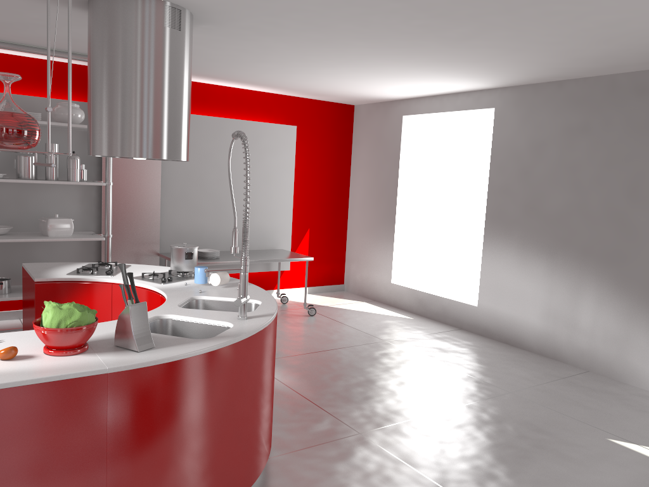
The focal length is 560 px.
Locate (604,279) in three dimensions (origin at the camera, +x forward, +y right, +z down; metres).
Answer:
(4.89, 2.44, 0.32)

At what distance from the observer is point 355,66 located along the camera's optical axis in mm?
5092

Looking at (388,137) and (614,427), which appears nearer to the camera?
(614,427)

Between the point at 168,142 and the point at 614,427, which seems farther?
the point at 614,427

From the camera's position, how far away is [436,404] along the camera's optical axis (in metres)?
4.09

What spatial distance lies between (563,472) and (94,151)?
3.38 metres

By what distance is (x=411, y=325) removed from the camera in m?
6.29

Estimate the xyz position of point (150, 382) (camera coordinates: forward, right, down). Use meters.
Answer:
(2.11, -0.65, 0.52)

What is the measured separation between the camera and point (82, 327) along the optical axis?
6.86 ft

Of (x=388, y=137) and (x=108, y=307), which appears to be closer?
(x=108, y=307)

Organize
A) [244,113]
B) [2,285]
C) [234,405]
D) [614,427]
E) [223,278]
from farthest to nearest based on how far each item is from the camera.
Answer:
1. [244,113]
2. [2,285]
3. [614,427]
4. [223,278]
5. [234,405]

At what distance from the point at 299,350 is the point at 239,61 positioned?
8.86 feet

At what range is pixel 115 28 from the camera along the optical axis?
3.34 metres

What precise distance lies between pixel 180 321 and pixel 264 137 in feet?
14.0

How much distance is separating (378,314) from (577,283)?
2.36 m

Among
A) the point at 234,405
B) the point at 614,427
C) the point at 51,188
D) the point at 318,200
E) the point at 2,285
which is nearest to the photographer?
the point at 234,405

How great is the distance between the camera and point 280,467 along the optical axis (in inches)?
122

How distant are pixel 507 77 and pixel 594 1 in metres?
2.24

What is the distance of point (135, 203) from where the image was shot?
5.87 metres

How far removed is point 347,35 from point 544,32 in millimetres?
1313

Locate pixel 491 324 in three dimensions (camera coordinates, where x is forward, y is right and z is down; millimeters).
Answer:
(5909, 1756, 850)

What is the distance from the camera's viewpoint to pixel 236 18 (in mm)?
3711

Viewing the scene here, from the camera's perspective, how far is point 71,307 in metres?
2.10
